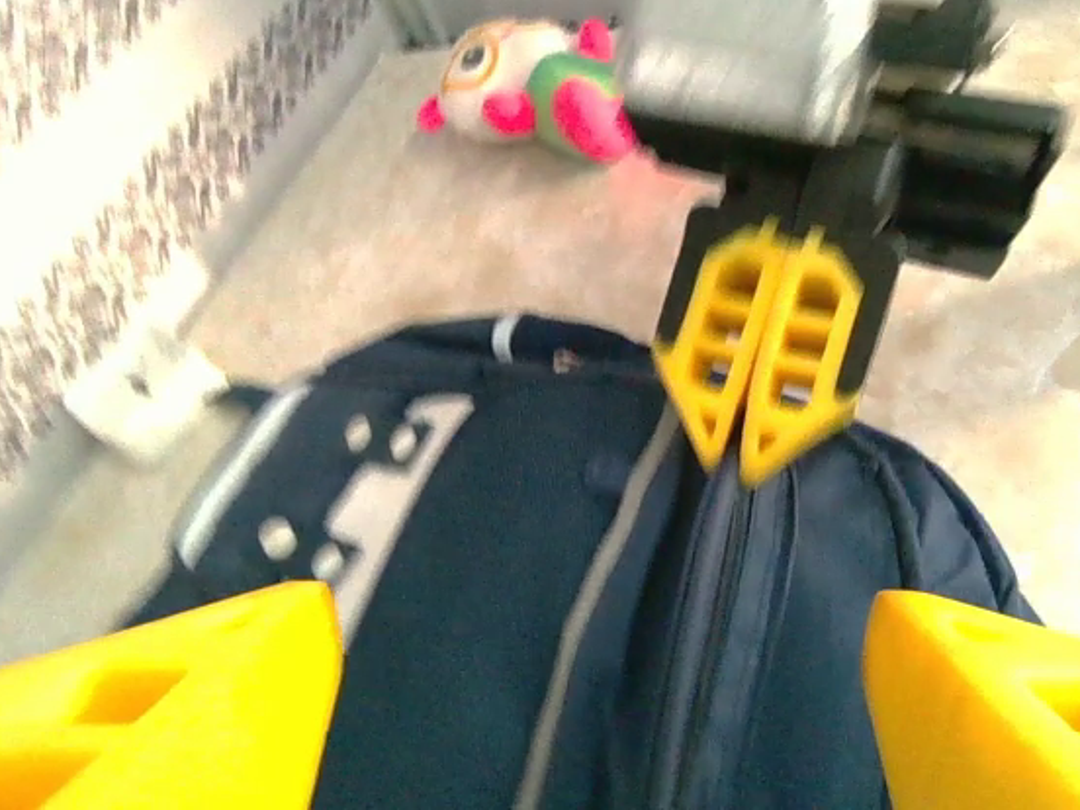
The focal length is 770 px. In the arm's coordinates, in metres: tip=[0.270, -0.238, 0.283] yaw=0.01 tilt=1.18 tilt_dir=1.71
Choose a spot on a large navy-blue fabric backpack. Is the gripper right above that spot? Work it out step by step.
Large navy-blue fabric backpack: at (589, 623)
Where the gripper would land: (730, 790)
Gap right in the image: about -0.034 m
Gap up in the image: about 0.041 m
Image right, in the arm's axes = (cos(yaw), sin(yaw)) = (cos(0.01), sin(0.01)) = (1.000, 0.010)
Image up, in the arm's axes = (-sin(yaw), cos(yaw)) = (-0.010, 1.000)
Move = gap right * image right + gap up * image up = -0.034 * (1.000, 0.010) + 0.041 * (-0.010, 1.000) = (-0.034, 0.041) m
Target = tip + move = (0.270, -0.238) + (-0.034, 0.041) = (0.236, -0.197) m
Distance to move = sqrt((-0.034)^2 + 0.041^2) = 0.053 m
Lined up (within 0.02 m)? 0.053 >= 0.02, so no
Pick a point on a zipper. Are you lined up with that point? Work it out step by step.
Zipper: at (736, 576)
Where the gripper would land: (730, 790)
Gap right in the image: about 0.007 m
Gap up in the image: about 0.045 m
Image right, in the arm's axes = (cos(yaw), sin(yaw)) = (cos(0.01), sin(0.01)) = (1.000, 0.010)
Image up, in the arm's axes = (-sin(yaw), cos(yaw)) = (-0.010, 1.000)
Move = gap right * image right + gap up * image up = 0.007 * (1.000, 0.010) + 0.045 * (-0.010, 1.000) = (0.007, 0.045) m
Target = tip + move = (0.270, -0.238) + (0.007, 0.045) = (0.277, -0.193) m
Distance to move = sqrt(0.007^2 + 0.045^2) = 0.046 m
Lined up (within 0.02 m)? 0.046 >= 0.02, so no
